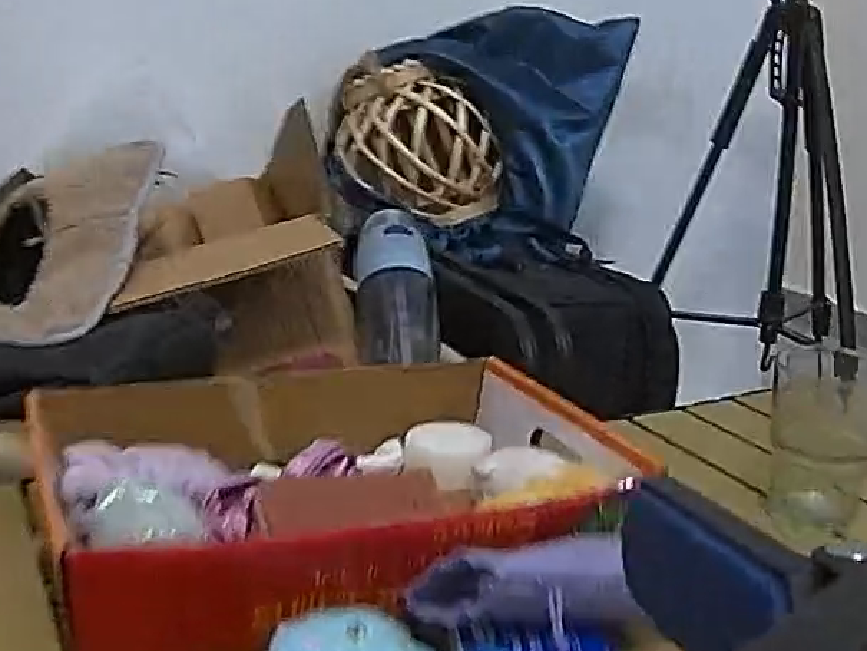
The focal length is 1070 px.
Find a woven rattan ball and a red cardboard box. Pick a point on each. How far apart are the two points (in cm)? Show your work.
Woven rattan ball: at (412, 132), depth ≈ 119.2 cm
Red cardboard box: at (172, 604), depth ≈ 47.5 cm
Gap across the image ≈ 34.0 cm
Depth gap = 119.2 − 47.5 = 71.7 cm
Total distance = √(gap across the image² + depth gap²) = √(34.0² + 71.7²) = 79.4 cm
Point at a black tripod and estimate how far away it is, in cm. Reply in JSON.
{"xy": [786, 48], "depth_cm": 122.7}
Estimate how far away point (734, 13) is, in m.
1.511
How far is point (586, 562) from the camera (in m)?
0.465
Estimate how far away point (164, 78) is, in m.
1.244
